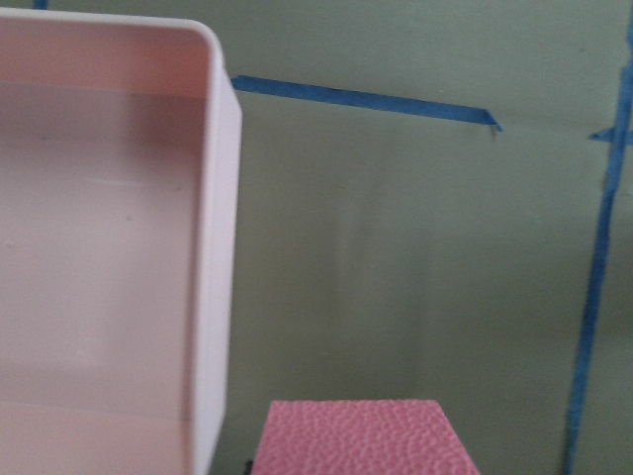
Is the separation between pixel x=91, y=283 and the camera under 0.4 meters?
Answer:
yes
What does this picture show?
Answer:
A pale pink, open bin sits on a grey-green surface marked with strips of blue tape, with a textured pink object at the bottom edge.
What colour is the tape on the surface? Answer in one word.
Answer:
Blue
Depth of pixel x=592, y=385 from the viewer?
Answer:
approximately 0.314 meters
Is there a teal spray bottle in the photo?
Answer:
No, there is no teal spray bottle in view.
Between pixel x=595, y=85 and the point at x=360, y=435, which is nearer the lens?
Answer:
the point at x=360, y=435
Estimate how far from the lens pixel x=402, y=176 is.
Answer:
approximately 0.310 meters
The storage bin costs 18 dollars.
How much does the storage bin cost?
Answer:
18 dollars
